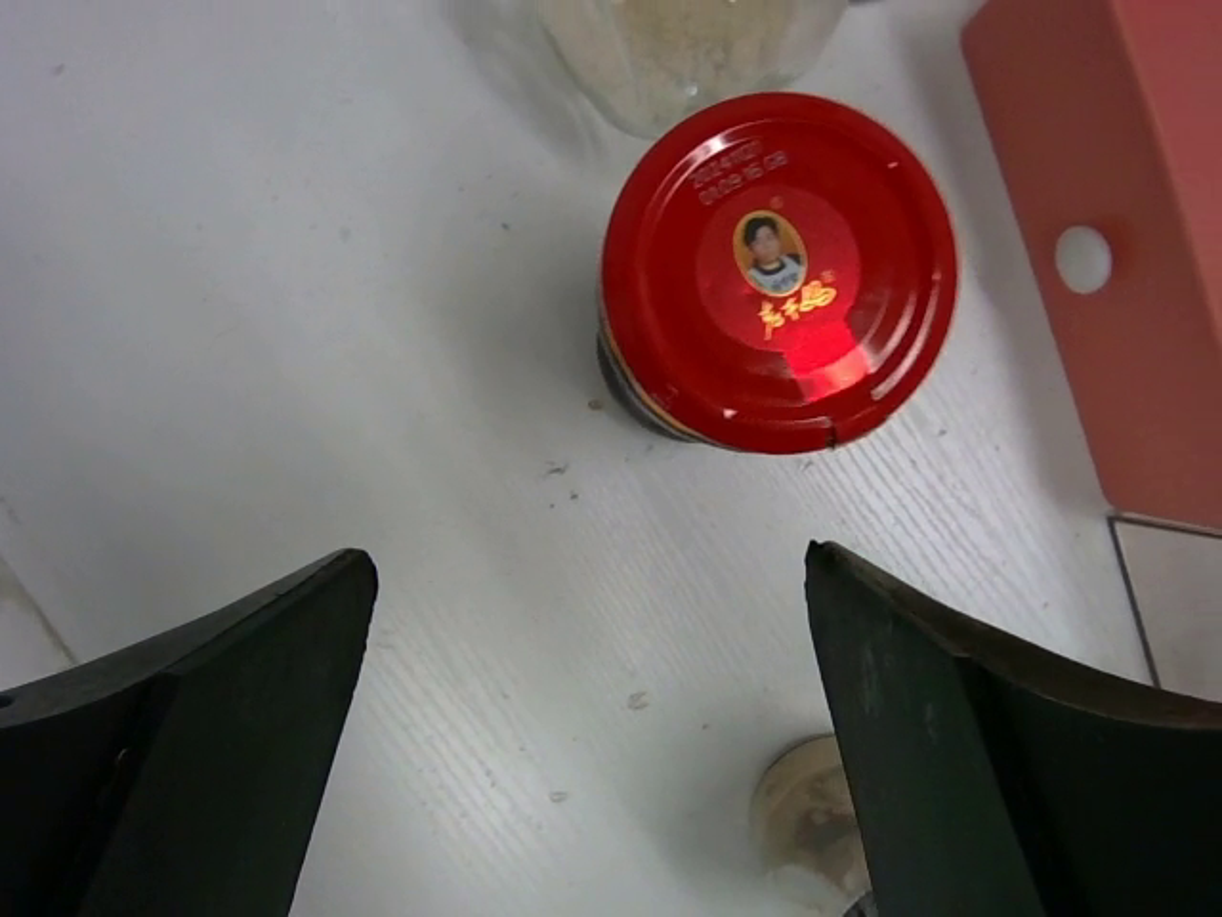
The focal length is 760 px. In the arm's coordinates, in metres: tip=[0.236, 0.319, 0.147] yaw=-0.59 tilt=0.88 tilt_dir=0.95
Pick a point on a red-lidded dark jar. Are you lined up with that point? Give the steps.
Red-lidded dark jar: at (778, 253)
Where the gripper would land if it went straight down: (590, 521)
Error right in the picture ≈ 0.035 m
Error up in the picture ≈ 0.056 m
Picture right, in the arm's axes = (cos(yaw), sin(yaw)) = (cos(-0.59), sin(-0.59)) = (0.831, -0.556)
Picture up, in the arm's axes = (-sin(yaw), cos(yaw)) = (0.556, 0.831)
Move = error right × picture right + error up × picture up = 0.035 × (0.831, -0.556) + 0.056 × (0.556, 0.831) = (0.060, 0.027) m
Target = tip + move = (0.236, 0.319) + (0.060, 0.027) = (0.296, 0.346) m
Length of the move = √(0.060² + 0.027²) = 0.066 m
Lined up (within 0.02 m)? 0.066 ≥ 0.02, so no
